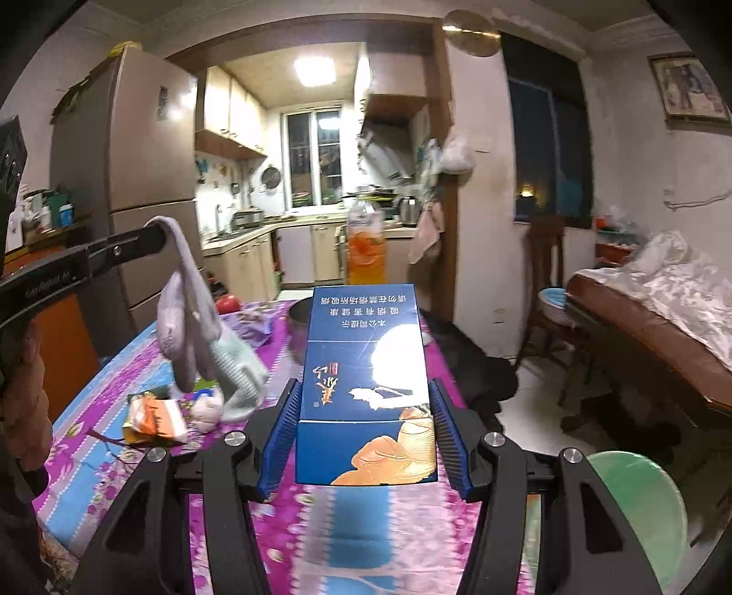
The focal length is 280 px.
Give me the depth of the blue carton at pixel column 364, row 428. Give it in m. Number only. 0.103
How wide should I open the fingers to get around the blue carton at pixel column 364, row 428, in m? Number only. 0.053
